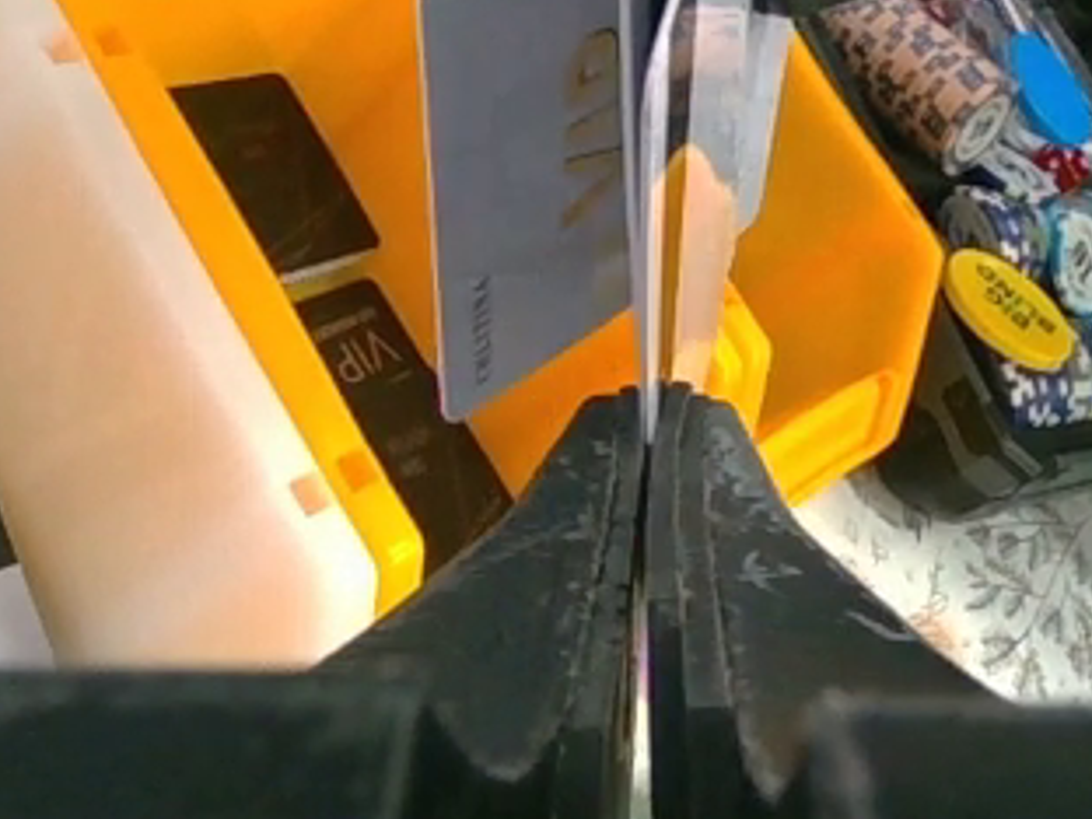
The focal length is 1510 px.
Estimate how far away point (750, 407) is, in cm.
35.6
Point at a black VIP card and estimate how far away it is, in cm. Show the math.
Location: (281, 176)
Edge pixels: (226, 82), (336, 269)
Apparent size = sqrt((336 - 226)^2 + (269 - 82)^2) = 217 px
Actual size ≈ 5.4 cm
Depth = focal length * actual size / apparent size = 1510 * 5.4 / 217 = 37.6 cm
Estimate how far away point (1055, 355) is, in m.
0.493
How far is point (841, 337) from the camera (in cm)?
45.6
